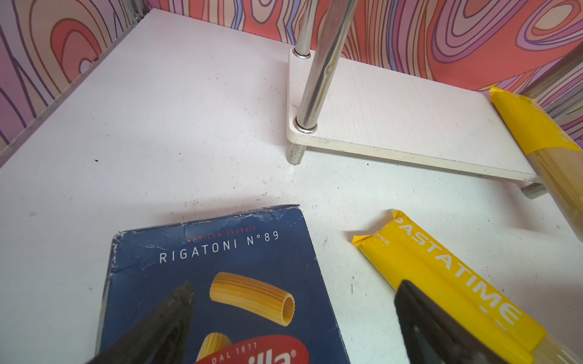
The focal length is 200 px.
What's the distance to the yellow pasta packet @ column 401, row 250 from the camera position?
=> 9.2 in
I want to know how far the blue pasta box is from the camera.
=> 5.7 in
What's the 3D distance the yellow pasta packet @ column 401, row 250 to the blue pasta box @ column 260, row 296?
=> 6.8 in
